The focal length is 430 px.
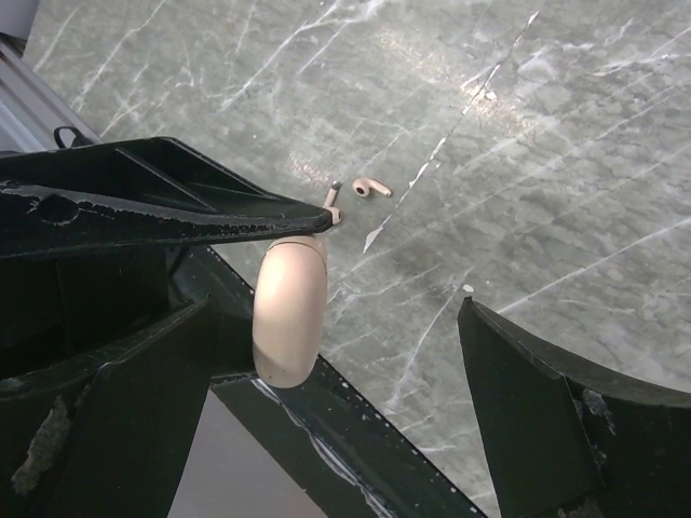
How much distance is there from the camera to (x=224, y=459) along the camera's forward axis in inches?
17.49

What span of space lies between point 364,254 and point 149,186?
22.5 cm

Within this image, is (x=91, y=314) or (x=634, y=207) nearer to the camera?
(x=91, y=314)

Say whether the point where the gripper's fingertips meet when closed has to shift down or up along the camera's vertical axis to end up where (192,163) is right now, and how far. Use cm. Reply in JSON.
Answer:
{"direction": "up", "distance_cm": 5.5}

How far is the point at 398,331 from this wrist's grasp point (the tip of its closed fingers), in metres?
0.212

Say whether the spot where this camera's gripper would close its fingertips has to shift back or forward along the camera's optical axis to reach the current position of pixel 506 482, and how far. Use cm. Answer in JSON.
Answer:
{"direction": "back", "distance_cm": 4.5}

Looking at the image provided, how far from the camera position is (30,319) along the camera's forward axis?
0.464ft

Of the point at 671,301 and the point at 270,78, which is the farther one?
the point at 270,78

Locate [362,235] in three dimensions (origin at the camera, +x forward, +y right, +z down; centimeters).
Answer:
(35.8, 0.7, -1.8)

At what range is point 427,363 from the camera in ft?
1.130

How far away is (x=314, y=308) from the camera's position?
0.145 m

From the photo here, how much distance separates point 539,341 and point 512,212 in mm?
223

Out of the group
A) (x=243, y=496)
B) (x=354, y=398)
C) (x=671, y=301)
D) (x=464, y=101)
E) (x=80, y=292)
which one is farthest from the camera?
(x=243, y=496)

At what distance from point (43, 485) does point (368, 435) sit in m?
0.332

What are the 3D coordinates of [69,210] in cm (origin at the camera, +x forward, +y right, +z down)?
(11.6, -7.9, -1.3)

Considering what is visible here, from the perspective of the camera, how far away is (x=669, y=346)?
0.275m

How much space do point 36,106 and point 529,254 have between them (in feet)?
1.901

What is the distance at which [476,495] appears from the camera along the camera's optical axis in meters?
0.337

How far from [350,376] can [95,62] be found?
0.443m

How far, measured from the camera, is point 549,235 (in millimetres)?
299

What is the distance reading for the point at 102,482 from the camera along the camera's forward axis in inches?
3.19

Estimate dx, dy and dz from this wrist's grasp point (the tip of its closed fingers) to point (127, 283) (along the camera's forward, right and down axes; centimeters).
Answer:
(2.5, -8.8, -0.7)

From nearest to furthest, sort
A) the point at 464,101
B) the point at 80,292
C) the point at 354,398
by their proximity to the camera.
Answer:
the point at 80,292 < the point at 464,101 < the point at 354,398

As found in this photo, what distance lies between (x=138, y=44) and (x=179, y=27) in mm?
59

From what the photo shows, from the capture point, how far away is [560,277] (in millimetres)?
299

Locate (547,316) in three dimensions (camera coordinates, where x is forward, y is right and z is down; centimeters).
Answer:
(30.4, 14.0, 4.3)
